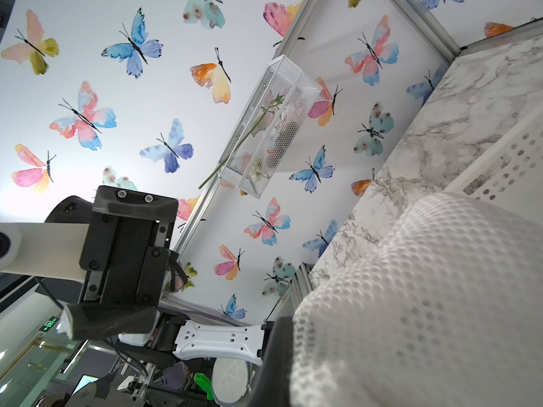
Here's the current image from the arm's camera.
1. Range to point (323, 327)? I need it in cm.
It's roughly 8.2cm from the lens.
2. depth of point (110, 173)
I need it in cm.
65.3cm from the camera.
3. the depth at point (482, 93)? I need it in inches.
Maybe 17.2in.
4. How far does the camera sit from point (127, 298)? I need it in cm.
Its depth is about 20.7cm.
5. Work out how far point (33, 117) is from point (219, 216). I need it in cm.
That's roughly 49.4cm.
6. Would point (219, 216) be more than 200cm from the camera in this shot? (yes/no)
No.
